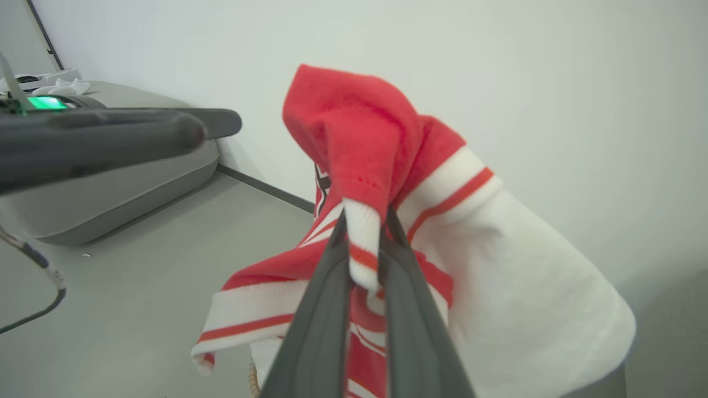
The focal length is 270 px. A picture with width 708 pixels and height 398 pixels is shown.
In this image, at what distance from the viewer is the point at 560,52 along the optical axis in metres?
0.329

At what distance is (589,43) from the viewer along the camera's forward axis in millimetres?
310

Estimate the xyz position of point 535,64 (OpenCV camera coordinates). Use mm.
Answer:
(236, -173, 348)

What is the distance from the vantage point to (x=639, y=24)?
0.280 m

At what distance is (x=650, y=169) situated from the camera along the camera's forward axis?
340 mm

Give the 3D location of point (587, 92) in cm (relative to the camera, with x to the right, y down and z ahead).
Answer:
(29.4, -13.3, 33.2)

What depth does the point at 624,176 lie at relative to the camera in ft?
1.173

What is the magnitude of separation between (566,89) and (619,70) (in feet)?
0.181

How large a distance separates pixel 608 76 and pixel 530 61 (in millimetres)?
90

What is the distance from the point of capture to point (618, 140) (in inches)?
13.38

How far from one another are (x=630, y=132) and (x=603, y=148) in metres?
0.033

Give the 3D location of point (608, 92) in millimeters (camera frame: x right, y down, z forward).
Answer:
(312, -130, 322)

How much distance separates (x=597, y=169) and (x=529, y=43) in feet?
0.645

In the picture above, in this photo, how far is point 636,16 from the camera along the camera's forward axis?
0.279m

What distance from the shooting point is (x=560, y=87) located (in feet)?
1.132

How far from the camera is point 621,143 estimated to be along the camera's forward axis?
0.340 metres
